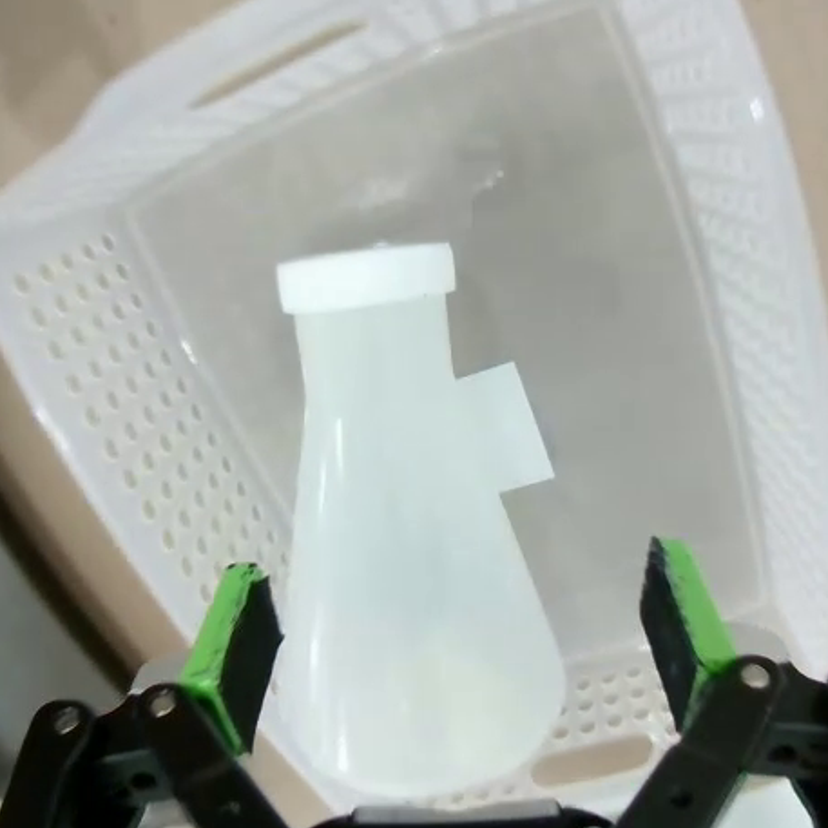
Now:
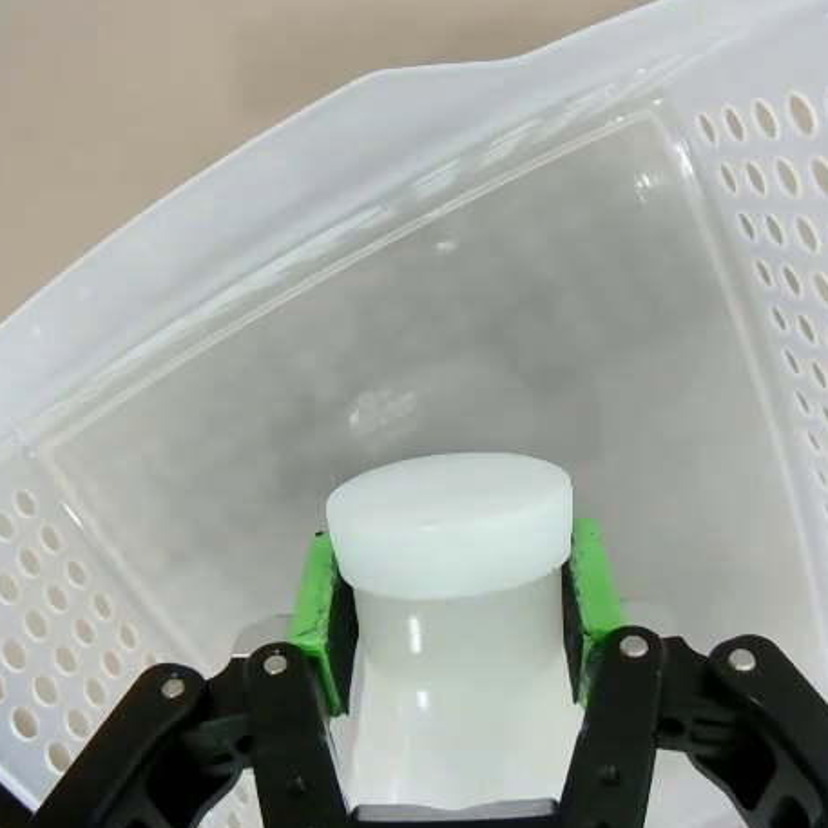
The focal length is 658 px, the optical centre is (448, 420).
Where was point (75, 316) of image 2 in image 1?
[190, 59]
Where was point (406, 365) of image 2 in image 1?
[404, 161]
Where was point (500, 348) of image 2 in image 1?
[473, 157]
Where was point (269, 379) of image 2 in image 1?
[304, 163]
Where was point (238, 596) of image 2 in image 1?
[255, 334]
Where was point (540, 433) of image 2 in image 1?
[497, 226]
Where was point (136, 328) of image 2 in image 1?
[224, 71]
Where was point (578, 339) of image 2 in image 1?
[532, 158]
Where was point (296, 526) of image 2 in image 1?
hidden
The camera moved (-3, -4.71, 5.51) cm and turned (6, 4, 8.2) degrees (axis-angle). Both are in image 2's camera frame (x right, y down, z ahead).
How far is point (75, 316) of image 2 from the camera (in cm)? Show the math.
Same point in image 1: (190, 59)
Lens distortion: too large to triangulate
Depth ≈ 7.8 cm
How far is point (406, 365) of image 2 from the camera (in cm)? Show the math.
Same point in image 1: (404, 161)
Lens distortion: too large to triangulate
Depth ≈ 15.9 cm
